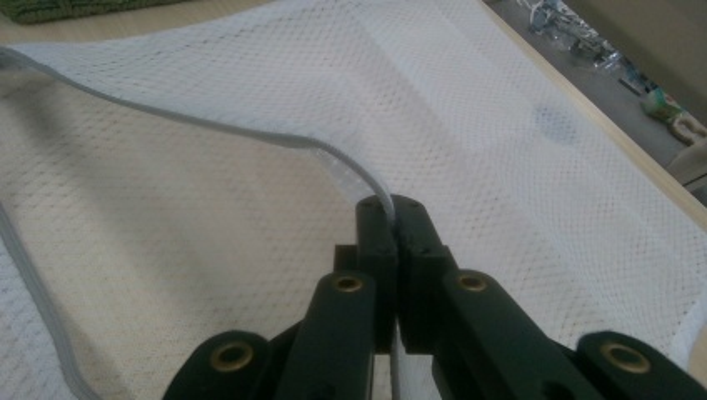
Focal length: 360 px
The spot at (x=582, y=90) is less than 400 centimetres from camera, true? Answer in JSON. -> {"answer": true}
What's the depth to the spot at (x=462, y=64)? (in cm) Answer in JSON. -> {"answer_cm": 34.1}
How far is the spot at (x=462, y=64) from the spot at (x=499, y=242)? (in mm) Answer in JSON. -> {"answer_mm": 182}
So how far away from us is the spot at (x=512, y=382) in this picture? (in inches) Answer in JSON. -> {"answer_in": 1.9}
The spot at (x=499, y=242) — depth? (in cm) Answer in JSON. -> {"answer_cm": 25.0}
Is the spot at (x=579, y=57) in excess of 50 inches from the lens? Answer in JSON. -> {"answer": true}
